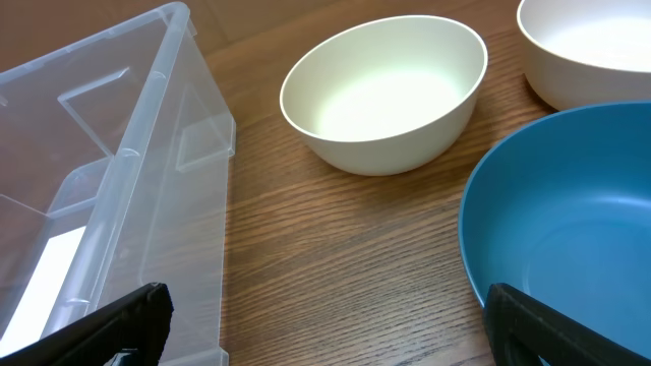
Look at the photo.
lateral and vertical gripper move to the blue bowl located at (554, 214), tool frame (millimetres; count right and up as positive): [151, -36]
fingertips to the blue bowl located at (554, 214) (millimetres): 193
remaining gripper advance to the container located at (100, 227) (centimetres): 4.7
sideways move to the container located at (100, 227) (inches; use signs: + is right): -3.8
